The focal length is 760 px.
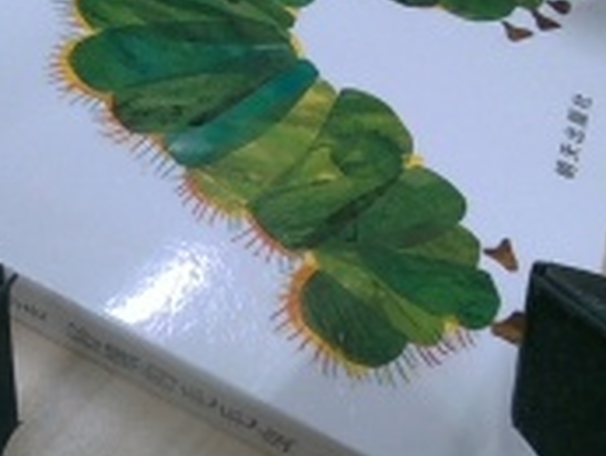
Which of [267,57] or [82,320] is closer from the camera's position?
[82,320]

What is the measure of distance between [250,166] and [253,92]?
0.017 m

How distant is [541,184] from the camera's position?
15.1 cm

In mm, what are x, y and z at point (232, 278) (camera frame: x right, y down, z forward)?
(-11, 8, 121)

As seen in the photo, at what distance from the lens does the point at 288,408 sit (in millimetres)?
112

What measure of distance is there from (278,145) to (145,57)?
0.030 meters

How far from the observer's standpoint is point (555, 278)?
3.61 inches

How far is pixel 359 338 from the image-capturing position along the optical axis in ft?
0.399

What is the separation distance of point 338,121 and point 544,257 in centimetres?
4.4

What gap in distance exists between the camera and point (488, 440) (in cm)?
11.8

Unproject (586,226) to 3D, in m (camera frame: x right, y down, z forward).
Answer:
(0.051, 0.000, 0.147)

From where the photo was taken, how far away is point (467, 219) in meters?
0.141

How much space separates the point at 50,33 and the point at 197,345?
0.067 meters

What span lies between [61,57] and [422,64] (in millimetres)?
72

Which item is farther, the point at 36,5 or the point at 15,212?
the point at 36,5

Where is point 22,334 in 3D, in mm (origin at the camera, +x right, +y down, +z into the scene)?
(-46, 18, 120)

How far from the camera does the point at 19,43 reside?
0.135m

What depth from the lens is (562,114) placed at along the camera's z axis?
0.165 metres

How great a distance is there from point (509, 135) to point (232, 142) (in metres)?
0.056

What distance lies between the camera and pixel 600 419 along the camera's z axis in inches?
3.28
